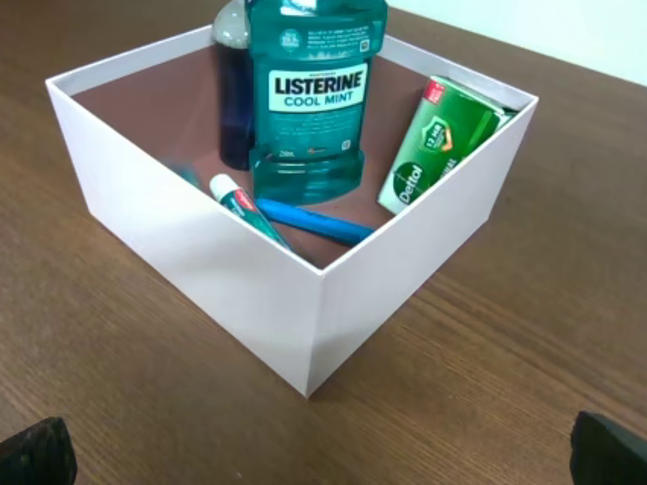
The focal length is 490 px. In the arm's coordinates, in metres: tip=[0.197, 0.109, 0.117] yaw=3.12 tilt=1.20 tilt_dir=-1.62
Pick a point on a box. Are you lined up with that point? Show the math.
Box: pixel (299, 306)
Spot straight below the gripper: below the picture
Gap right in the picture ≈ 0.000 m
Gap up in the picture ≈ 0.084 m
Picture right, in the arm's axes = (cos(yaw), sin(yaw)) = (cos(3.12), sin(3.12)) = (-1.000, 0.022)
Picture up, in the arm's axes = (-sin(yaw), cos(yaw)) = (-0.022, -1.000)
Move = gap right × picture right + gap up × picture up = 0.000 × (-1.000, 0.022) + 0.084 × (-0.022, -1.000) = (-0.002, -0.084) m
New position = tip + move = (0.197, 0.109) + (-0.002, -0.084) = (0.195, 0.025) m
Distance to move = √((-0.002)² + (-0.084)²) = 0.084 m
Lined up (within 0.02 m)? 0.084 ≥ 0.02, so no
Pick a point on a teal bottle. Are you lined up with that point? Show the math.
Teal bottle: pixel (316, 31)
Spot straight below the gripper: below the picture
Gap right in the picture ≈ 0.002 m
Gap up in the picture ≈ 0.223 m
Picture right, in the arm's axes = (cos(yaw), sin(yaw)) = (cos(3.12), sin(3.12)) = (-1.000, 0.022)
Picture up, in the arm's axes = (-sin(yaw), cos(yaw)) = (-0.022, -1.000)
Move = gap right × picture right + gap up × picture up = 0.002 × (-1.000, 0.022) + 0.223 × (-0.022, -1.000) = (-0.007, -0.223) m
New position = tip + move = (0.197, 0.109) + (-0.007, -0.223) = (0.190, -0.114) m
Distance to move = √((-0.007)² + (-0.223)²) = 0.223 m
Lined up (within 0.02 m)? 0.223 ≥ 0.02, so no
